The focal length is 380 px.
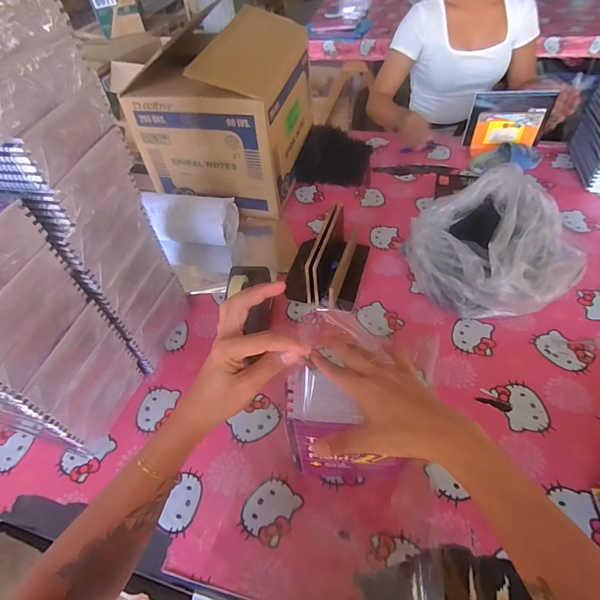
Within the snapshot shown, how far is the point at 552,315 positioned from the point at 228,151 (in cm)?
75.2

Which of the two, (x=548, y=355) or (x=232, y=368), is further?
(x=548, y=355)

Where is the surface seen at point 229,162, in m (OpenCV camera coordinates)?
(-0.167, -0.323, 0.882)

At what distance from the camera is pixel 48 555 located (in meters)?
0.34

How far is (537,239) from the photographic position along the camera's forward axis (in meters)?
0.66

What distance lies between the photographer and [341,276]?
0.78 metres

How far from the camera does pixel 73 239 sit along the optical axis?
1.536 ft

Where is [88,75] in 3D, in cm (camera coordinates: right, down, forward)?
(-25.3, -26.9, 44.4)

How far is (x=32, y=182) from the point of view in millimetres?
405

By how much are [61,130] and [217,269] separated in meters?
0.54

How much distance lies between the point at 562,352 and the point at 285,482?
0.53m

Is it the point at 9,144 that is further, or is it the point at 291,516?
the point at 291,516

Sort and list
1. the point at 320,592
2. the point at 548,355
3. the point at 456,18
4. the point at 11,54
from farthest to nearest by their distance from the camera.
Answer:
the point at 456,18 → the point at 548,355 → the point at 320,592 → the point at 11,54

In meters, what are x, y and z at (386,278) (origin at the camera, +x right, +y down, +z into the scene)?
(0.185, -0.046, 0.824)

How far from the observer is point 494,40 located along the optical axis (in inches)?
44.26

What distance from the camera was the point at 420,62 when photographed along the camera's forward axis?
1.20 metres

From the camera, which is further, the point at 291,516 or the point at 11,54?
the point at 291,516

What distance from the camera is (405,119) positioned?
1040 mm

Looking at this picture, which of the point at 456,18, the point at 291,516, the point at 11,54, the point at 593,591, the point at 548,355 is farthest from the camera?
the point at 456,18

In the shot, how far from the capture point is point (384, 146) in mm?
1184

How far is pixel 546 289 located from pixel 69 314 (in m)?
0.73

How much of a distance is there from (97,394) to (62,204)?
0.990ft

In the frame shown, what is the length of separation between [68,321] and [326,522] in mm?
451
